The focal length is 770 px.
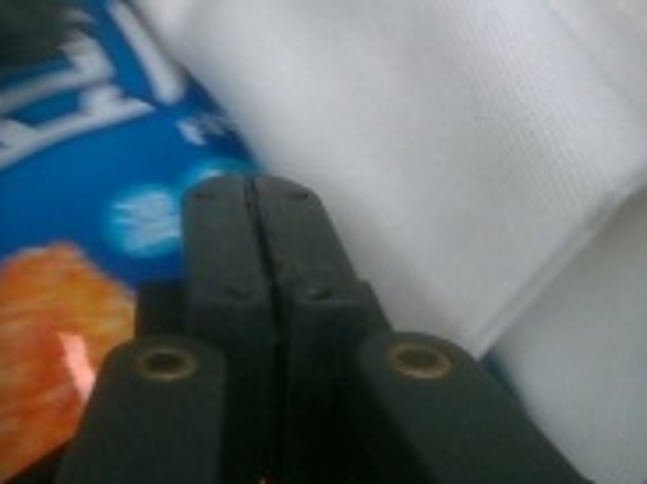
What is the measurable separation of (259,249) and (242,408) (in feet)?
0.062

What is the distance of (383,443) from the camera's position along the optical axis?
6.4cm

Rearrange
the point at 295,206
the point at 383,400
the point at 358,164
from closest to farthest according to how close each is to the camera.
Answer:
the point at 383,400 → the point at 295,206 → the point at 358,164

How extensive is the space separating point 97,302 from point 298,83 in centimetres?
5.9

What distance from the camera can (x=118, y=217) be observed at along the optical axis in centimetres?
15.2

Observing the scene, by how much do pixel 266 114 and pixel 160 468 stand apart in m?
0.108

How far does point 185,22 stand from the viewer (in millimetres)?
171

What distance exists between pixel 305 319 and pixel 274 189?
3.0 cm

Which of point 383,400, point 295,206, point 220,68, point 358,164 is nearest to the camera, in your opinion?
point 383,400

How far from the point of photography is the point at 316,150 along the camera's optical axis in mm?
145

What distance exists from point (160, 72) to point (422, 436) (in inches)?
5.12

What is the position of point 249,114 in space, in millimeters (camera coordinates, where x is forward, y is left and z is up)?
(160, 16, 27)

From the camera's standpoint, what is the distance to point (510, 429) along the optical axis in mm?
64

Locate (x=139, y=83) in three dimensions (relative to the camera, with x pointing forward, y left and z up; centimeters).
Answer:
(17.0, 4.2, 3.6)

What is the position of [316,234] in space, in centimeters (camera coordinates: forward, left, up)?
(8.9, 0.1, 0.1)

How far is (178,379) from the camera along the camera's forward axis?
6.7 centimetres

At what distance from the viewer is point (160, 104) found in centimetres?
16.7

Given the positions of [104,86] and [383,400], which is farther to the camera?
[104,86]

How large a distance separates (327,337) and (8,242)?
0.332 ft

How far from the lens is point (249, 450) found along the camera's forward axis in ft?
0.252

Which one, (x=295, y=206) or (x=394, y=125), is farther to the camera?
(x=394, y=125)

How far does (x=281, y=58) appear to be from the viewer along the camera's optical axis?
15.9 cm

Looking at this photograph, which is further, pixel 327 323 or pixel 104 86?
pixel 104 86
